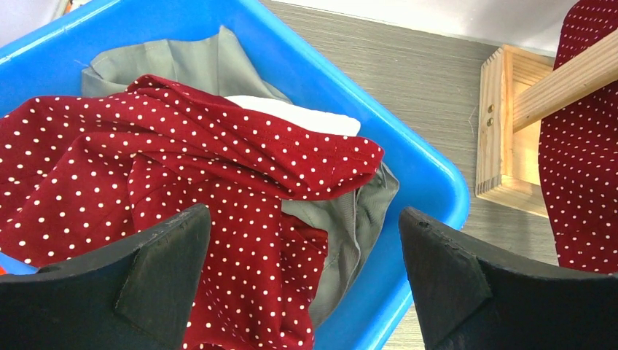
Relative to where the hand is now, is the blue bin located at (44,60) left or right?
left
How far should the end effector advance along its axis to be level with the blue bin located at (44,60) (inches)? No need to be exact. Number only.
7
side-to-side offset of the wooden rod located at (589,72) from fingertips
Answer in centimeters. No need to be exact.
29 to the right
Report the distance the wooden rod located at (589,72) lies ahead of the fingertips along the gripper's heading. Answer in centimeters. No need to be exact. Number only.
20
